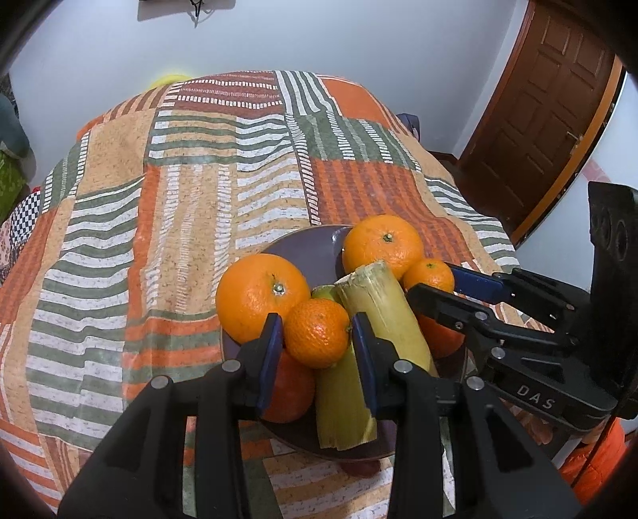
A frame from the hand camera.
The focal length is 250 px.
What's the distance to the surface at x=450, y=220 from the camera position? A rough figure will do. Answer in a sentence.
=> The estimated depth of the surface at x=450, y=220 from the camera is 28 cm.
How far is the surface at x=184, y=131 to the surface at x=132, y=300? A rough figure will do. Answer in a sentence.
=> Measured point to point, the surface at x=184, y=131 and the surface at x=132, y=300 are 22 cm apart.
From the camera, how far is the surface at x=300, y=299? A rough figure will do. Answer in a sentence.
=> The depth of the surface at x=300, y=299 is 15 cm.
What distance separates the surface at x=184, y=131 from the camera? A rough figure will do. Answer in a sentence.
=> In this image, the depth of the surface at x=184, y=131 is roughly 25 cm.
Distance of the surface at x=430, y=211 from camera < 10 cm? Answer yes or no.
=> No
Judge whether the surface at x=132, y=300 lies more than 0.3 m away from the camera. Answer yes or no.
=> No
